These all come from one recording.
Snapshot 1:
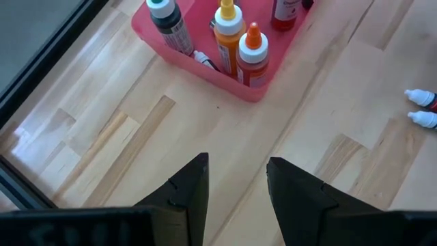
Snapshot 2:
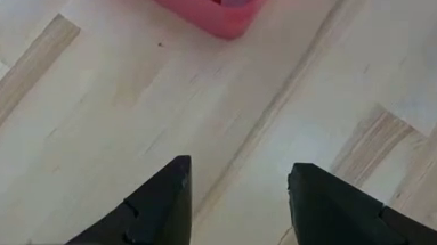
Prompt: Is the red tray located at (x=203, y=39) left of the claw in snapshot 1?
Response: Yes.

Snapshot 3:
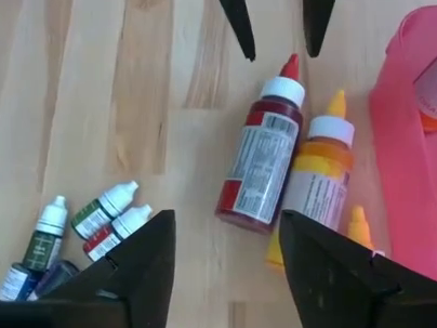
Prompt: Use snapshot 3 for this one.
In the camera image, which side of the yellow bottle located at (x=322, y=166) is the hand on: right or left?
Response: Left.

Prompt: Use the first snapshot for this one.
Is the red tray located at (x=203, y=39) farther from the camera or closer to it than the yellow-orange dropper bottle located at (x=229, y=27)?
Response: Farther.

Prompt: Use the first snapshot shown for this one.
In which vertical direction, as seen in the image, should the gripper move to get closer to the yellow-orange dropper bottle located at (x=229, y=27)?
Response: Up.

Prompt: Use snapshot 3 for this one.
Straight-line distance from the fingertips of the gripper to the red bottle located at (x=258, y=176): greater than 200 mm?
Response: No.

